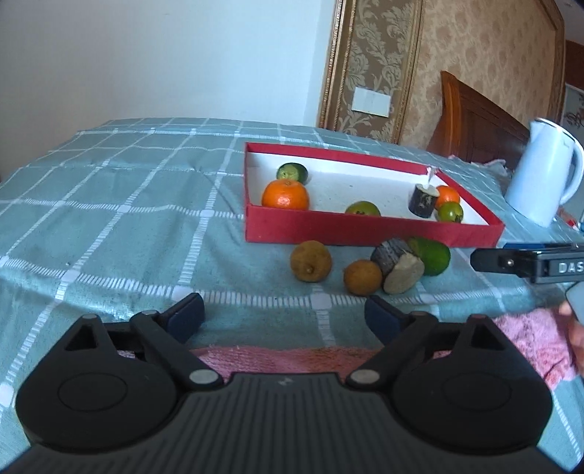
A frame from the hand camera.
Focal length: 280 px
Point [335, 203] and point [141, 33]: which of them is farther from the lens?
Point [141, 33] is farther.
Find the depth of point [94, 263]. In cm, please. No need to be exact.
About 16 cm.
Is point [94, 281] nearer the camera than point [116, 130] is? True or false?
true
Quick sanity check: point [120, 311] more than 8.2 cm out from the camera? True or false?
true
Point [352, 118] and point [116, 130]: distance? In cm, please. No need to be exact.
I'd say 77 cm.
